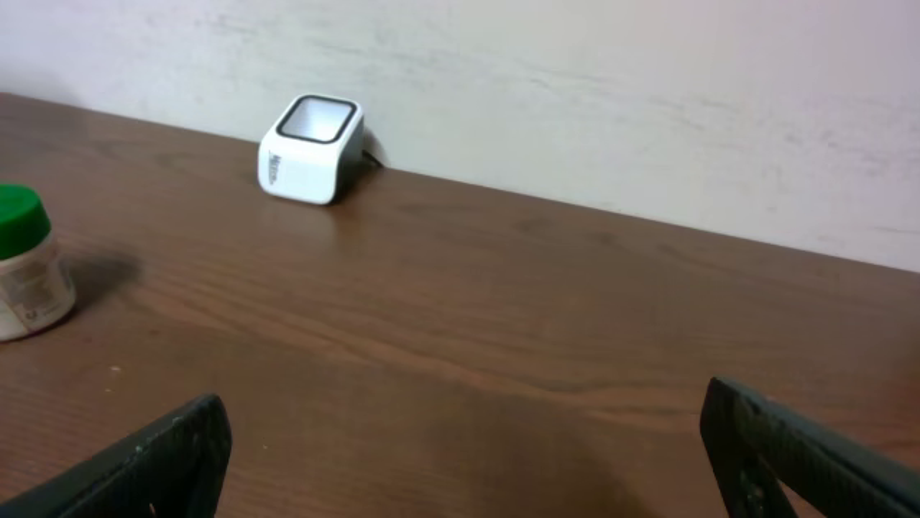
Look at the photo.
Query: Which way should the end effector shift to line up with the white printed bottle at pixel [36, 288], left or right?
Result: The white printed bottle at pixel [36, 288]? left.
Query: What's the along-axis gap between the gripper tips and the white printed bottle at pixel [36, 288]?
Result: 18.1 centimetres along the approach axis.
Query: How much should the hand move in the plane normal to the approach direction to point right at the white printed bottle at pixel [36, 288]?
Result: Move 26.4 centimetres to the left and 6.7 centimetres down.
